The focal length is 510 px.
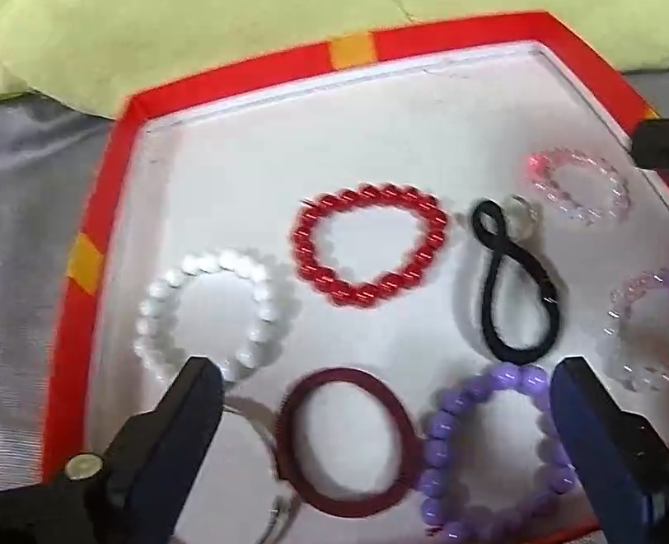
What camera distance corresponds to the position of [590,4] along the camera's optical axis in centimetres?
25.3

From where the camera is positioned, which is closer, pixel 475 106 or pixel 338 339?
pixel 338 339

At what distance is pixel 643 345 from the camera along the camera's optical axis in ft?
0.503

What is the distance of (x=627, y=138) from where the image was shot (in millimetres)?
211

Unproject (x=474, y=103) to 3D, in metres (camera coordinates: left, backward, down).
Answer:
(-0.075, -0.254, -0.090)

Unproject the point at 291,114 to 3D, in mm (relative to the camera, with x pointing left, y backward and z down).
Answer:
(25, -275, -88)

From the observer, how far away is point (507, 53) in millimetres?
276

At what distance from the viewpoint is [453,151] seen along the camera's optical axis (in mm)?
234

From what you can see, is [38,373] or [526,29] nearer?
[38,373]

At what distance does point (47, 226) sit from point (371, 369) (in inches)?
8.45

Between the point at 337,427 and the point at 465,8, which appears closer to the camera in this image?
the point at 337,427

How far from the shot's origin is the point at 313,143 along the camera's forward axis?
0.257 m

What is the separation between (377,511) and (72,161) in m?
0.295

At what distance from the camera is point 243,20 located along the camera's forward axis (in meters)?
0.268

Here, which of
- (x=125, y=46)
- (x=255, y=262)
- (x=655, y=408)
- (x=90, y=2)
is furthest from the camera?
(x=125, y=46)

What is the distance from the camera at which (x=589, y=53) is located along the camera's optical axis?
0.229 m

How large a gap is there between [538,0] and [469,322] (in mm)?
215

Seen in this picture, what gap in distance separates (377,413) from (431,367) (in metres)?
0.024

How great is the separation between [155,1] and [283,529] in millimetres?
276

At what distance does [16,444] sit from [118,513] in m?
0.154

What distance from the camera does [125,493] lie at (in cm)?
7.1

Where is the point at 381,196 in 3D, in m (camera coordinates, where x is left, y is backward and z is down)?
(-0.020, -0.215, -0.032)

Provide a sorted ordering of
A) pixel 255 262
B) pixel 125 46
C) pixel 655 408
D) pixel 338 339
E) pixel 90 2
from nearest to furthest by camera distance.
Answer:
pixel 655 408 < pixel 338 339 < pixel 255 262 < pixel 90 2 < pixel 125 46
